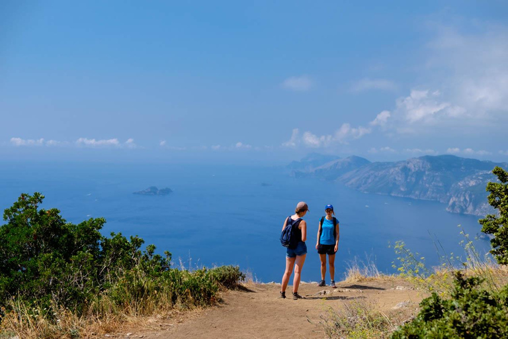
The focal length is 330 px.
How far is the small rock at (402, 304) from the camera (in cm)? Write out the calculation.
Endpoints: (392, 307), (411, 302)
Actual span ≈ 34.3 cm
Span in the image = √((411 − 392)² + (307 − 302)²) = 20 px
Distance from the camera = focal length × actual span ÷ span in the image = 330 × 34.3 ÷ 20 = 565.9 cm
